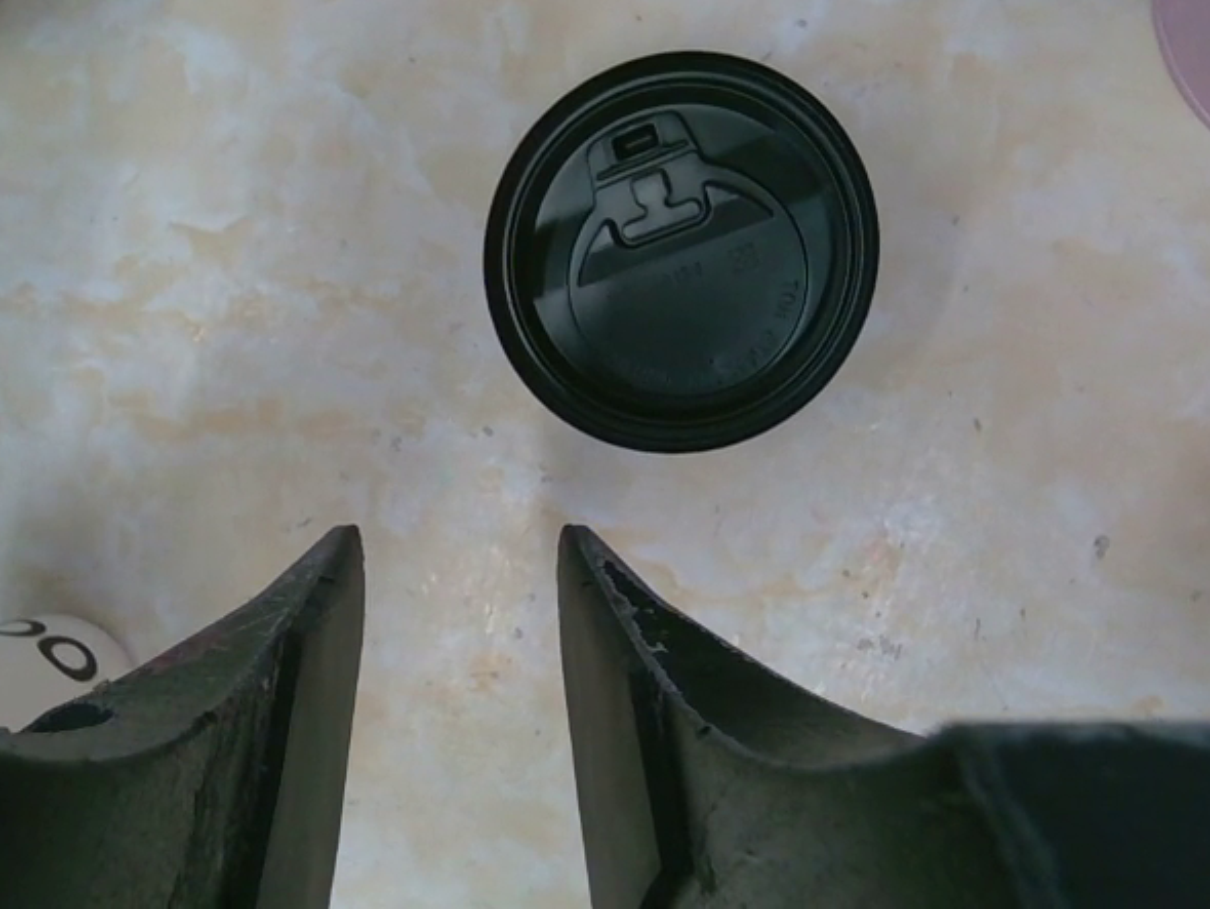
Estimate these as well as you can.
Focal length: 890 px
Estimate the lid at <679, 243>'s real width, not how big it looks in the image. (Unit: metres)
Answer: For the lid at <679, 243>, the width is 0.092 m.
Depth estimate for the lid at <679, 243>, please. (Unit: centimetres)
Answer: The depth of the lid at <679, 243> is 22.2 cm.
